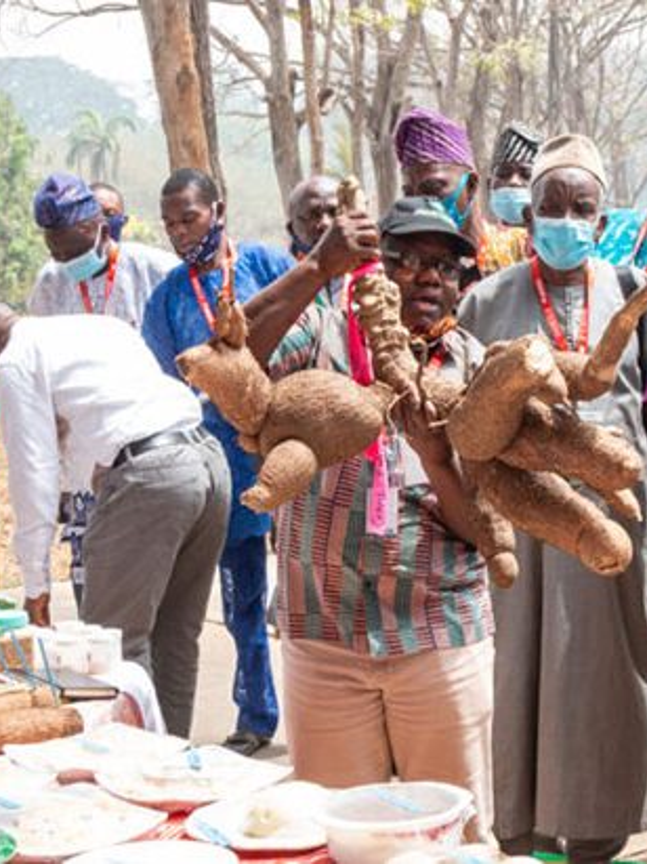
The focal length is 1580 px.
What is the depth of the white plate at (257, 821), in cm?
246.5
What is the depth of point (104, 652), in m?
3.51
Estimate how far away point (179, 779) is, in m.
2.67
